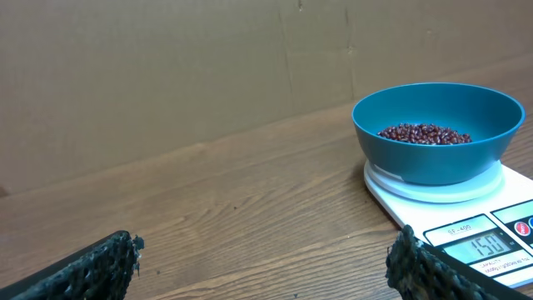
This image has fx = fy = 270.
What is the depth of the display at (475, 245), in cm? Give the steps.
Physical size ≈ 1.9 cm
Endpoints: (473, 237), (480, 259)
Apparent size = sqrt((480 - 473)^2 + (259 - 237)^2) = 23 px
Depth = focal length * physical size / apparent size = 270 * 1.9 / 23 = 22.3 cm
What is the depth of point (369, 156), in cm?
31.9
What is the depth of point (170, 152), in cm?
60.5
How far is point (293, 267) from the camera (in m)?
0.285
